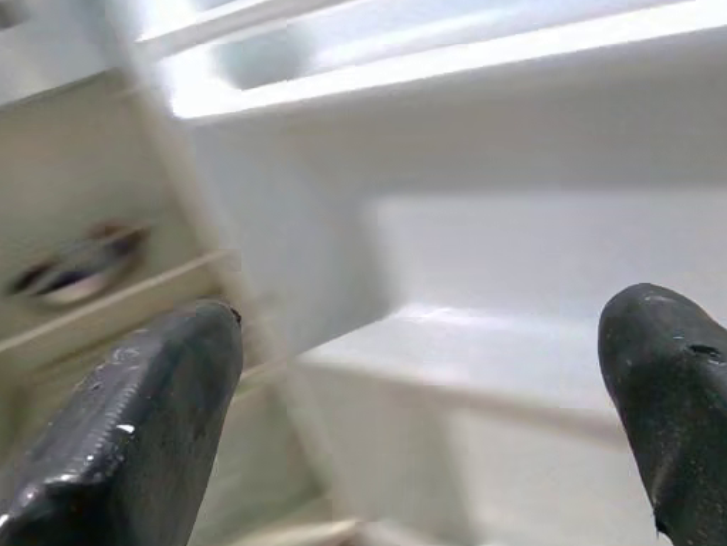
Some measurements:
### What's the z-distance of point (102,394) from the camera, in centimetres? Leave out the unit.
6.7

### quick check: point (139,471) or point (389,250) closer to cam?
point (139,471)

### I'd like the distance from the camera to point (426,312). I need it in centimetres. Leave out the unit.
46.9

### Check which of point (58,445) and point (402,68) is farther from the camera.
point (402,68)

